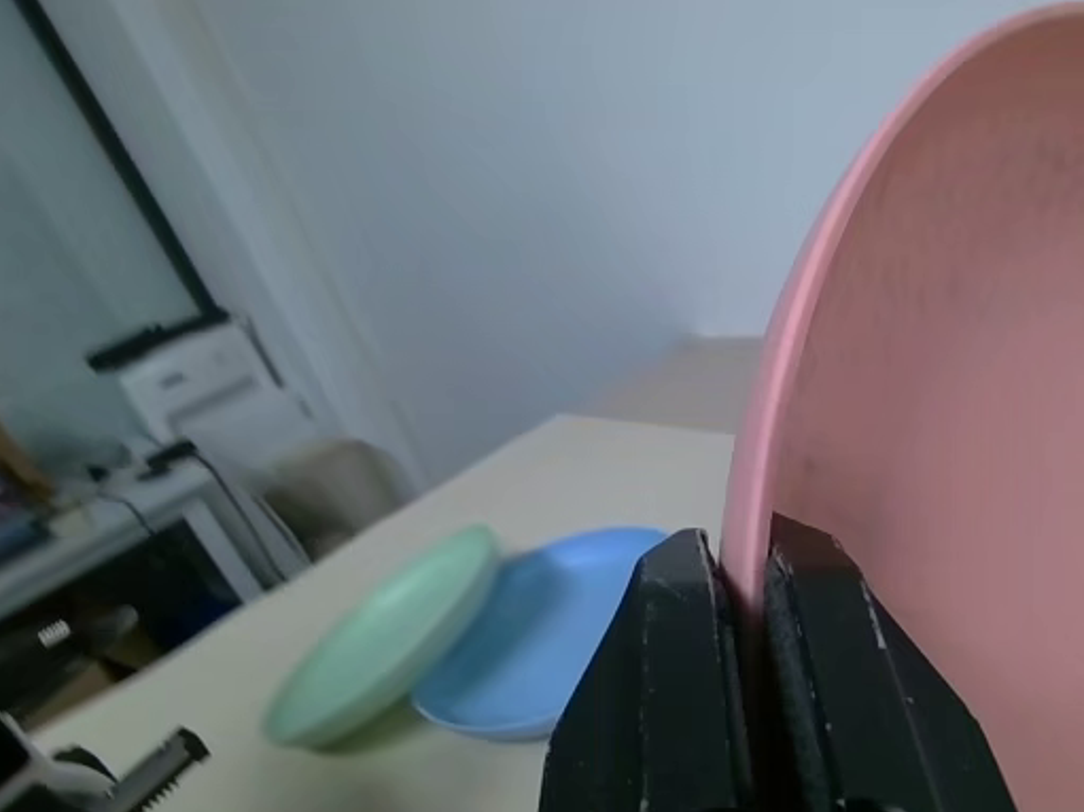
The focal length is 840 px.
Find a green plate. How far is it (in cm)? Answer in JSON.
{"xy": [372, 630], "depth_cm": 61.3}
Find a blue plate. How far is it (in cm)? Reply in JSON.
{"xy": [503, 683], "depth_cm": 50.1}
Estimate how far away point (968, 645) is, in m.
0.12
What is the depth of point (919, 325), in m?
0.12
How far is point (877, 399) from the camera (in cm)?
11.6
